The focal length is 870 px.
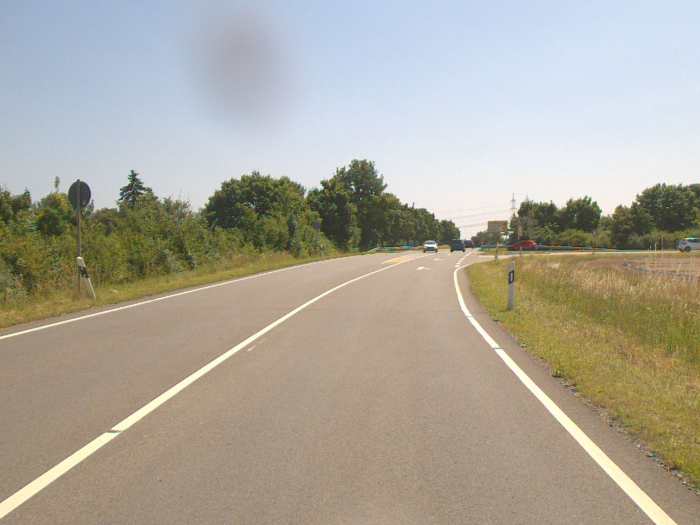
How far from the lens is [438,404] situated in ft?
27.3

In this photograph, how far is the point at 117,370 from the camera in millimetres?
10188

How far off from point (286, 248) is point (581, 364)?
61.9 m

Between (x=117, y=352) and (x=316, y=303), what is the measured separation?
9440mm

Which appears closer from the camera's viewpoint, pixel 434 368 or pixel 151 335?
pixel 434 368

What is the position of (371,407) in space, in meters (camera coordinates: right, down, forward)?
(0.20, 1.27, 8.10)

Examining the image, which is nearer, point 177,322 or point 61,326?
point 61,326

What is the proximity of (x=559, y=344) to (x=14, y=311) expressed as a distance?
1164cm

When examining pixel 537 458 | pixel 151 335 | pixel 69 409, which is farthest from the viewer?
pixel 151 335

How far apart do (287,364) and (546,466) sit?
5.21 m

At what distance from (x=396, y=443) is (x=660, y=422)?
254 cm

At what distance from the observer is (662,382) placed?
9.56m

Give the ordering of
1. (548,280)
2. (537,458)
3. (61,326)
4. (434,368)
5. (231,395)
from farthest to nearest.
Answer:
(548,280) > (61,326) > (434,368) > (231,395) > (537,458)

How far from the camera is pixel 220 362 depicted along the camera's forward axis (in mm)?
10845

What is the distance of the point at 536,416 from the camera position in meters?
7.66

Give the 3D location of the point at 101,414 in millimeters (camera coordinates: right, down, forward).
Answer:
(-2139, 1248, 7710)

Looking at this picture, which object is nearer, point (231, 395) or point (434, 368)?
point (231, 395)

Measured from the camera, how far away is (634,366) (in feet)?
35.3

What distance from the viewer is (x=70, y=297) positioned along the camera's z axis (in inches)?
891

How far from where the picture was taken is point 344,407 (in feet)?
26.6

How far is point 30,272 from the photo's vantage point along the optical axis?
23.1 meters

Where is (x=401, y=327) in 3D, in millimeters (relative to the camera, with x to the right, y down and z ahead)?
(921, 1088, 15389)

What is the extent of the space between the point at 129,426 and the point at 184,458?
1168 mm
